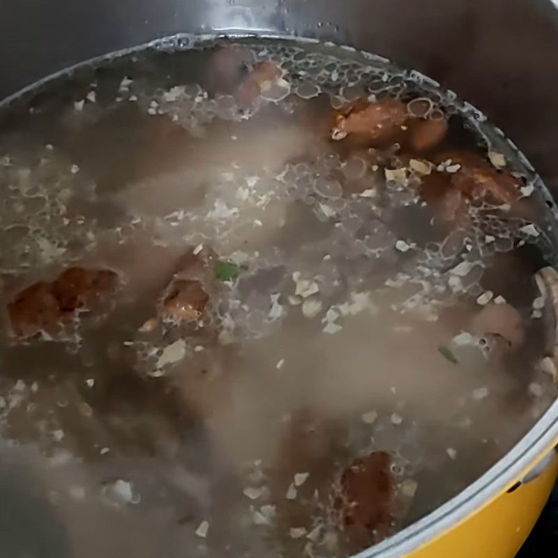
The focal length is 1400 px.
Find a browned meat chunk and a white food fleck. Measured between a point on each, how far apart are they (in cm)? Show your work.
Browned meat chunk: pixel (58, 300), depth ≈ 55.8 cm
White food fleck: pixel (121, 493), depth ≈ 51.5 cm
Offset across the image ≈ 7.6 cm
Depth offset = 55.8 − 51.5 = 4.3 cm
Total distance = √(offset across the image² + depth offset²) = √(7.6² + 4.3²) = 8.7 cm
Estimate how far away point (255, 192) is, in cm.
59.7
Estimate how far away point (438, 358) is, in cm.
54.4
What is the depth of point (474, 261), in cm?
57.2
